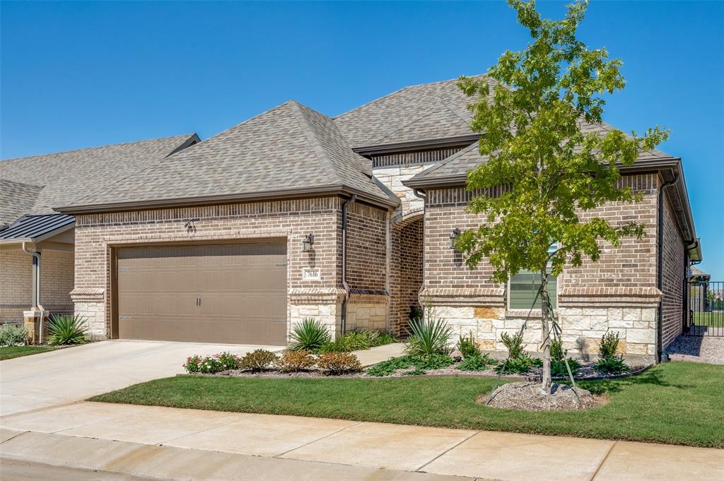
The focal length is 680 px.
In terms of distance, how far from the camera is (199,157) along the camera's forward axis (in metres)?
20.4

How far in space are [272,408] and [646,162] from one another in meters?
8.76

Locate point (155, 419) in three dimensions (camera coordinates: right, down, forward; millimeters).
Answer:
(-2872, 2493, 9492)

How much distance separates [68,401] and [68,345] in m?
7.86

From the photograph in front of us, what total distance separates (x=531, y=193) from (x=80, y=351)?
1266cm

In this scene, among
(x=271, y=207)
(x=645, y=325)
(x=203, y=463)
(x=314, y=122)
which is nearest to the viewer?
(x=203, y=463)

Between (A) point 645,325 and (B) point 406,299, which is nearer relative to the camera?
(A) point 645,325

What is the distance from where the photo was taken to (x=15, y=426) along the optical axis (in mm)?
9219

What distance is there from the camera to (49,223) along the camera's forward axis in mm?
21328

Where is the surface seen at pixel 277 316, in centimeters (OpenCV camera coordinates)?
(-213, 192, 1714)

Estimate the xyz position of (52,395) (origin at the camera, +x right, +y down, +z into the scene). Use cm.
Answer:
(-531, 267, 1169)

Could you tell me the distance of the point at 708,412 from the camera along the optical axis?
862cm

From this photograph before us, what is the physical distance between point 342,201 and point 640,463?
36.1 feet

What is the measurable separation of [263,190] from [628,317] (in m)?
8.96

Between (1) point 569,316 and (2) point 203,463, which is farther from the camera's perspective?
(1) point 569,316

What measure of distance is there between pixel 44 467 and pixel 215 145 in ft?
47.1

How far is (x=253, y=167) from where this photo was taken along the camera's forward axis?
18.7m

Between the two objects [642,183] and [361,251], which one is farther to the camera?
[361,251]

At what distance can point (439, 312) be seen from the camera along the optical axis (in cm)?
1531

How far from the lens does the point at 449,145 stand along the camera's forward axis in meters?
18.3

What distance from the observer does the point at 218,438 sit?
324 inches

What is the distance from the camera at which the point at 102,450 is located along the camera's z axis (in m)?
7.93

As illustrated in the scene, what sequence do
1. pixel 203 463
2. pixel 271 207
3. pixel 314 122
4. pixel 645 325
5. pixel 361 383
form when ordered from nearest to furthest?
pixel 203 463, pixel 361 383, pixel 645 325, pixel 271 207, pixel 314 122
